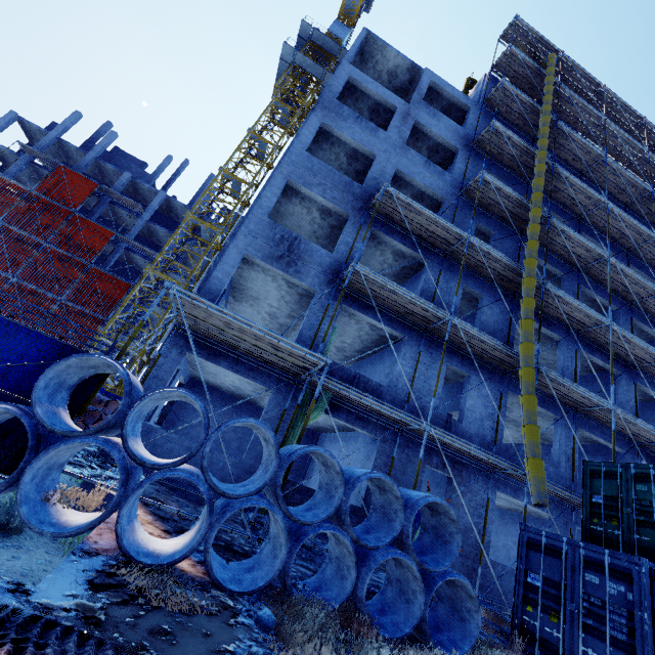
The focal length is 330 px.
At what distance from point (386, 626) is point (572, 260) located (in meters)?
19.1

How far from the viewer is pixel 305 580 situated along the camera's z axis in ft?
19.7

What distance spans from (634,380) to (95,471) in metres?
22.7

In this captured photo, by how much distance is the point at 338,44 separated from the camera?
106 ft

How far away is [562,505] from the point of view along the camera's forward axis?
498 inches

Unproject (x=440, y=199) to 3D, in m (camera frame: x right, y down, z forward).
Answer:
(5.62, -6.39, 16.28)

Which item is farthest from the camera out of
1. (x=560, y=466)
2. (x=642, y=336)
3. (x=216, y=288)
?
(x=642, y=336)

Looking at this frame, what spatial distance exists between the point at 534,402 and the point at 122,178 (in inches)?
1683

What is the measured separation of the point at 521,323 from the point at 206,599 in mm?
12025

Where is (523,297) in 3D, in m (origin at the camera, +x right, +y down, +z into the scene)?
(7.42, -1.14, 12.39)

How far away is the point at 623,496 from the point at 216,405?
53.2 ft

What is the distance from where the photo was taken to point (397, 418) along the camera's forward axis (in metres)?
9.73

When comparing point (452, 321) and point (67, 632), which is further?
point (452, 321)

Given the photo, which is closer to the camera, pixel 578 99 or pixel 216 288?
pixel 216 288

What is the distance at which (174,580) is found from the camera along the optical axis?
421cm

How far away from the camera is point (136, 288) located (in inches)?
806

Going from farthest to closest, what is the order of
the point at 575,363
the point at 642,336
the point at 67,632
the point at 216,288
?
the point at 642,336 → the point at 575,363 → the point at 216,288 → the point at 67,632

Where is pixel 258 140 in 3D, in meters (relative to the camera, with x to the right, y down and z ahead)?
(-5.93, -16.02, 28.09)

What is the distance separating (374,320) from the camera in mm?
12594

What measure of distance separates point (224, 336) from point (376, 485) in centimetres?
553

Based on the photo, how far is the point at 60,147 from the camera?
36125 millimetres

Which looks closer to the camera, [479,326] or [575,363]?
[479,326]

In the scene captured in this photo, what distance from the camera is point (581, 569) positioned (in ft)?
23.0
